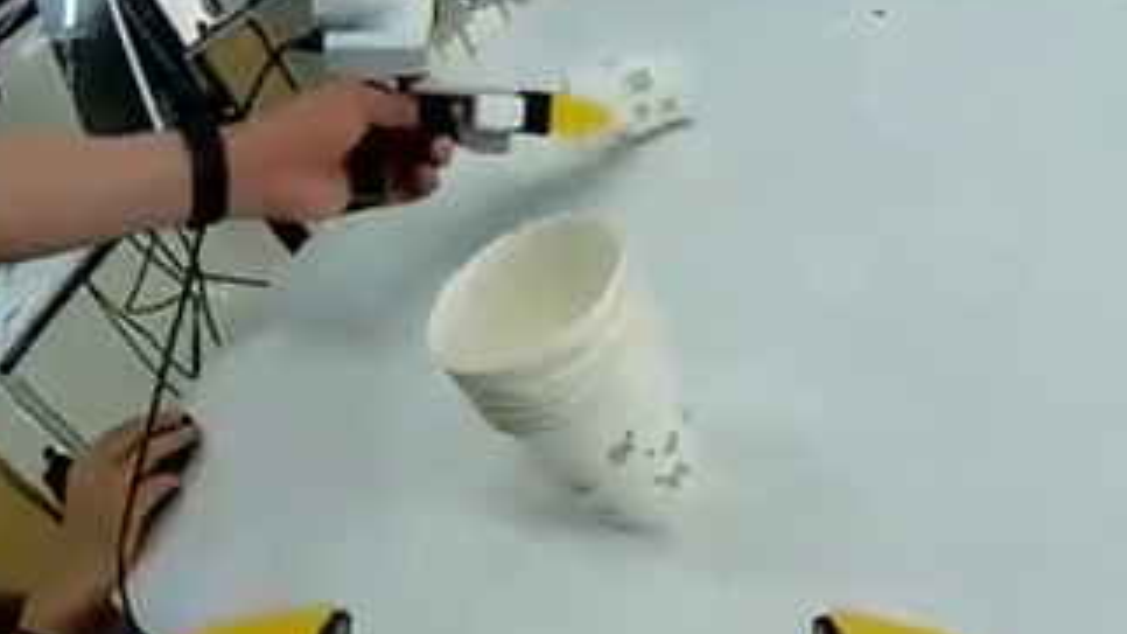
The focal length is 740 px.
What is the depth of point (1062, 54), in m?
0.390
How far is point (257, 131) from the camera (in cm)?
39.2
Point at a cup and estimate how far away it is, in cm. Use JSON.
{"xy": [596, 380], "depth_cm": 23.0}
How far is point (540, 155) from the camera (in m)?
0.588
